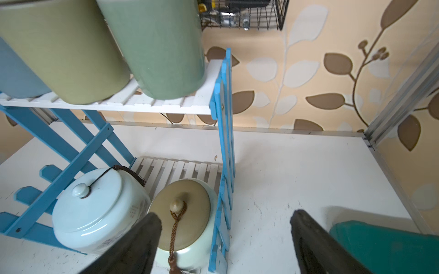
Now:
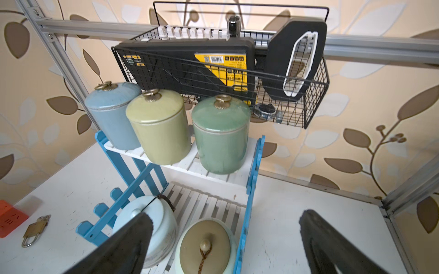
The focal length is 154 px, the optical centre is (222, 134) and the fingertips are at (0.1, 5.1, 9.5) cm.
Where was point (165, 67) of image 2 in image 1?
out of view
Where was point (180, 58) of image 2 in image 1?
out of view
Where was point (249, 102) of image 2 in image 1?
[203, 7]
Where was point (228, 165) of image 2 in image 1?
[178, 82]
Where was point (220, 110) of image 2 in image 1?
out of view
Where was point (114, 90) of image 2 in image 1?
out of view
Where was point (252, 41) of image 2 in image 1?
out of view
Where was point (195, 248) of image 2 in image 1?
[165, 211]
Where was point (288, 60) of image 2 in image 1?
out of view
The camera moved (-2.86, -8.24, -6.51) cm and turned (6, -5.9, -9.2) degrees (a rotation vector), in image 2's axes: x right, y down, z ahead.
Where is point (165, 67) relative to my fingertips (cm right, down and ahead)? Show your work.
Match in image 1: out of view, so can't triangulate
Depth by eye ≈ 26.4 cm
Right of the camera ≈ -9.9 cm
Down from the camera ≈ -10.6 cm
From the fingertips = (right, down, depth) - fingertips = (-9.9, -10.6, 26.4) - (0.1, 5.1, 9.5) = (-10.0, -15.7, 16.9) cm
If I closed now, would that point be between the fingertips? no
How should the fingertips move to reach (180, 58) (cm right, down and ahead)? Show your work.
Match in image 1: out of view, so can't triangulate
Depth by eye ≈ 24.3 cm
Right of the camera ≈ -6.8 cm
Down from the camera ≈ -11.1 cm
From the fingertips = (right, down, depth) - fingertips = (-6.8, -11.1, 24.3) - (0.1, 5.1, 9.5) = (-6.9, -16.2, 14.8) cm
If I closed now, would that point be between the fingertips? no
